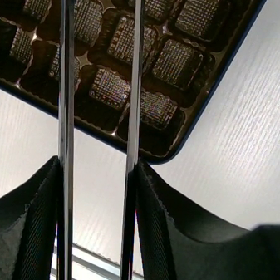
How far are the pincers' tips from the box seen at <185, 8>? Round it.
16 cm
